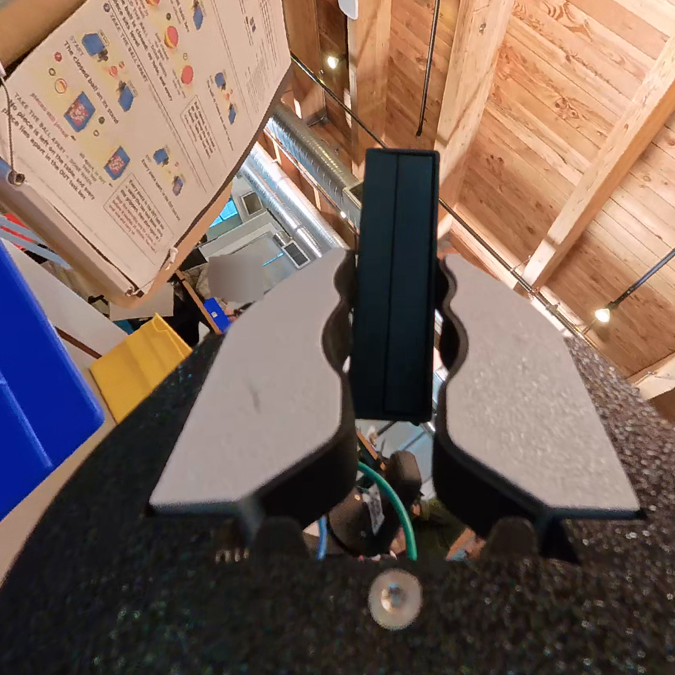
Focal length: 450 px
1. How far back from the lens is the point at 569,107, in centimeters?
Around 265.8 cm.
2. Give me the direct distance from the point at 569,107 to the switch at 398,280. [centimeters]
I'd say 333.9 cm.
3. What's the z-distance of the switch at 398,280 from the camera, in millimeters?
It's roughly 125 mm from the lens.
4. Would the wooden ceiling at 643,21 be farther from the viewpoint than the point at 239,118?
yes
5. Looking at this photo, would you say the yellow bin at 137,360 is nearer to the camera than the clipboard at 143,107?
no
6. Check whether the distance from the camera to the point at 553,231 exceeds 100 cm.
yes
